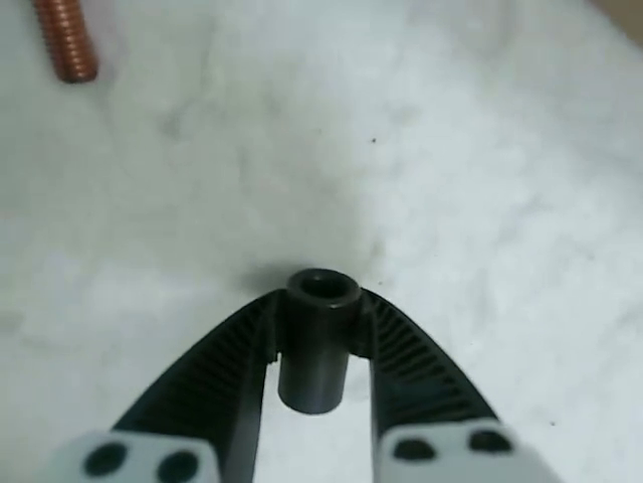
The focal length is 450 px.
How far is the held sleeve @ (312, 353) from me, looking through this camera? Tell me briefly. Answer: From the lens, the held sleeve @ (312, 353) is about 12cm away.
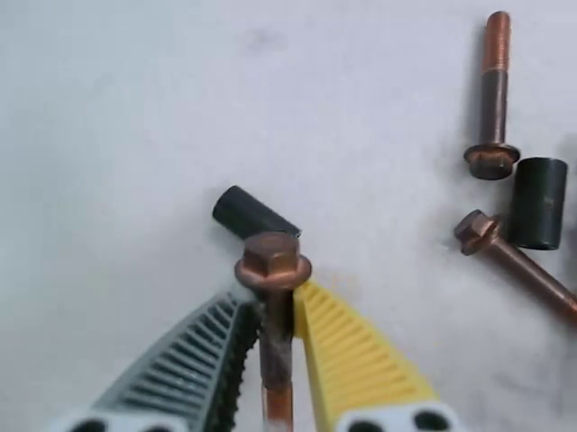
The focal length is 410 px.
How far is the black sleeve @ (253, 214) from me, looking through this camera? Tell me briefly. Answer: From the lens, the black sleeve @ (253, 214) is about 17cm away.
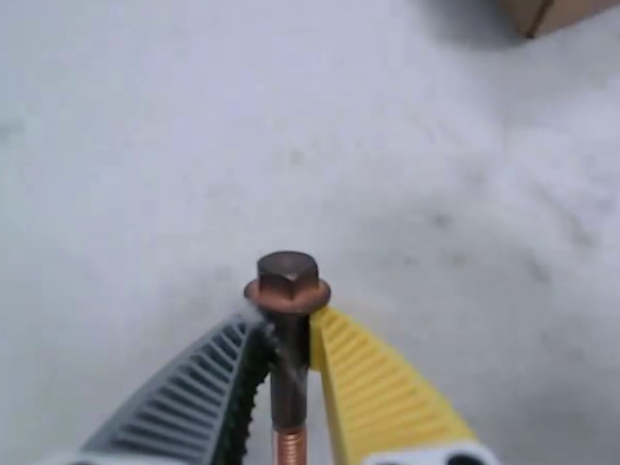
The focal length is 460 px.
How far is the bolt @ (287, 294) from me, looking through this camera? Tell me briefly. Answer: From the lens, the bolt @ (287, 294) is about 11cm away.
